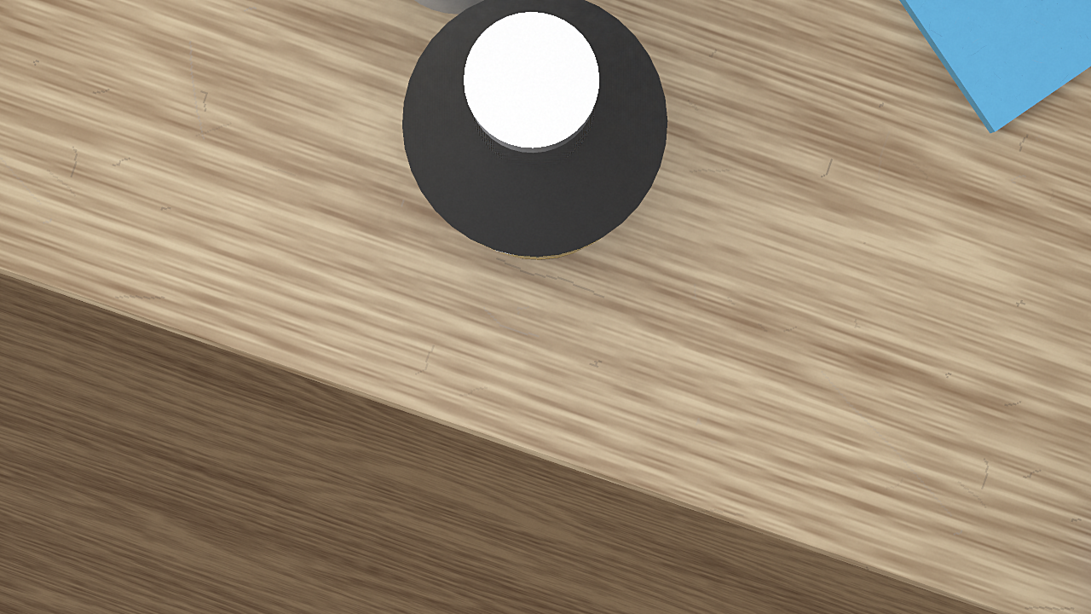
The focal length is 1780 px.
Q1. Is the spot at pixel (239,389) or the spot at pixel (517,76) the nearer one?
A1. The spot at pixel (517,76).

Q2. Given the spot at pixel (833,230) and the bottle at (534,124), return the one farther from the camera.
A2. The spot at pixel (833,230).

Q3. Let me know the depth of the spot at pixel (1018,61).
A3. Around 0.686 metres.

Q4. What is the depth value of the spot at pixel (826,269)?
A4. Around 0.697 metres.

